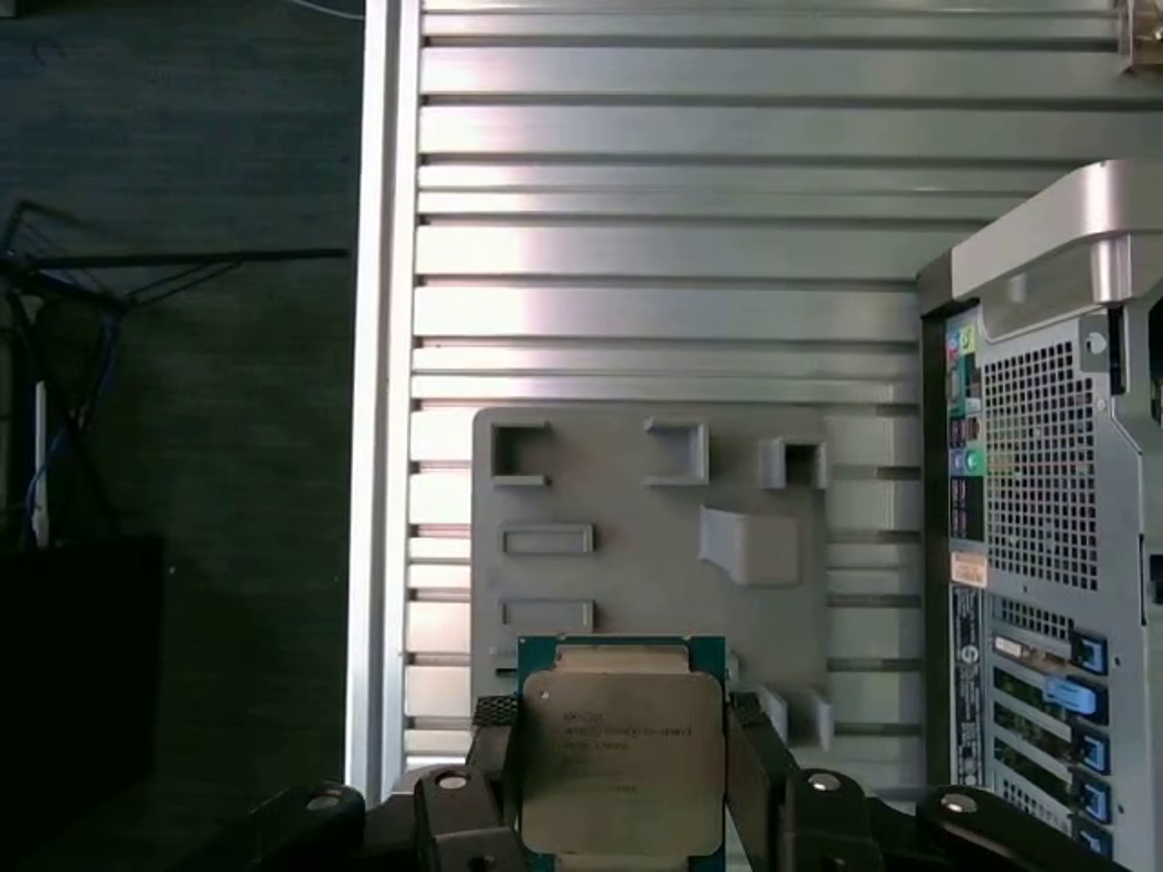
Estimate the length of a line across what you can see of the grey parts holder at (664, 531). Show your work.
True size ≈ 21.7 cm
Edges: (474, 559), (826, 564)
Apparent size = √((826 − 474)² + (564 − 559)²) = 352 px
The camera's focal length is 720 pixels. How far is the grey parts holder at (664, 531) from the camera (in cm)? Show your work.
Distance from the camera = focal length × true size / apparent size = 720 × 21.7 / 352 = 44.4 cm
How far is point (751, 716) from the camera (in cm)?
14.5
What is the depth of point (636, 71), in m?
0.466
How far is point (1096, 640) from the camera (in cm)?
30.1
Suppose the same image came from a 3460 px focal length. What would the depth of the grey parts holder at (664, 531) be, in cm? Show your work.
Distance from the camera = focal length × true size / apparent size = 3460 × 21.7 / 352 = 213.3 cm
